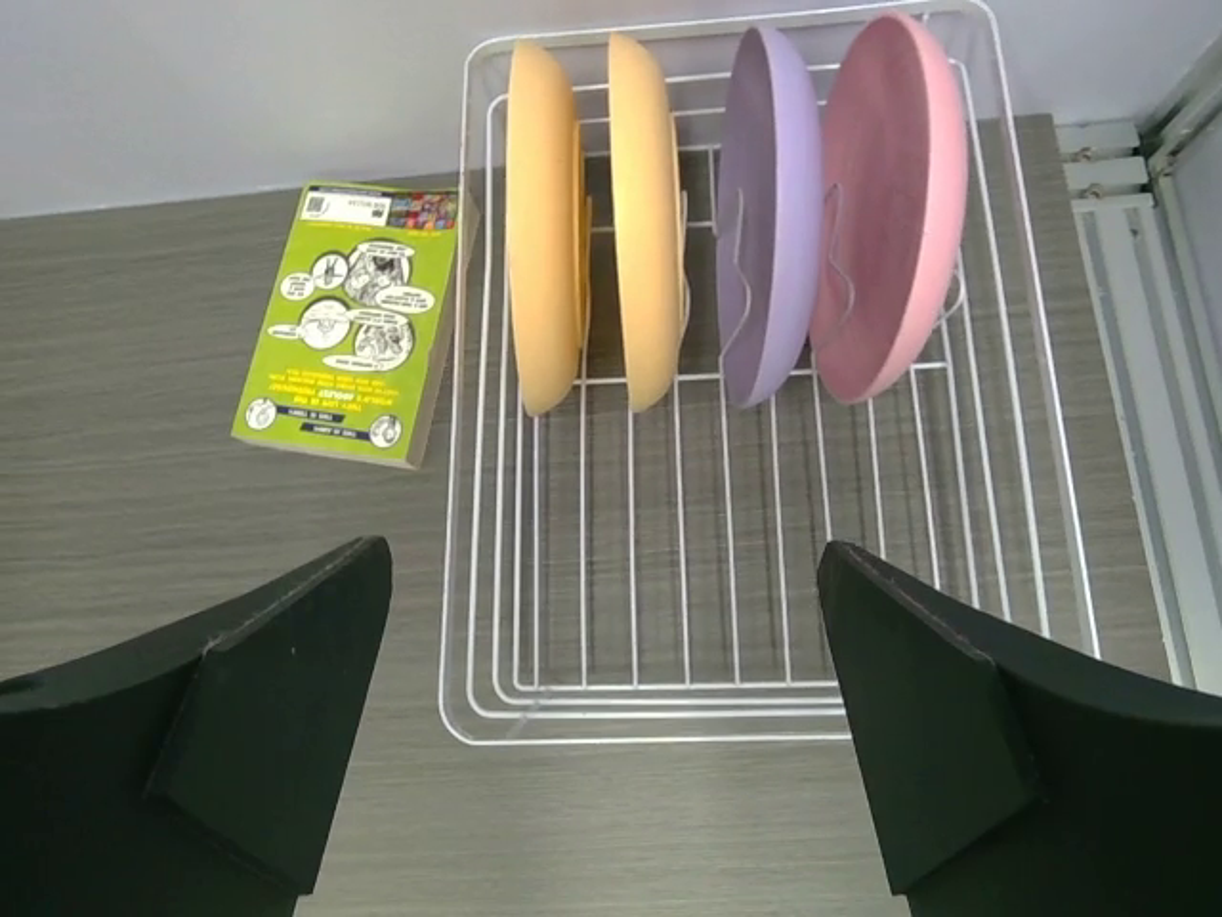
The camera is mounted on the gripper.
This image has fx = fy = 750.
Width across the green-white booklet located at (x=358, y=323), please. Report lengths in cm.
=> 13
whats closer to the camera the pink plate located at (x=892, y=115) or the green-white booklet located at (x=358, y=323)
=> pink plate
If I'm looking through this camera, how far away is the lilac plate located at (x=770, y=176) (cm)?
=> 33
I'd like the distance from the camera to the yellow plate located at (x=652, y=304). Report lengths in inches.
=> 13
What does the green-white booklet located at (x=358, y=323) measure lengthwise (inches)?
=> 8
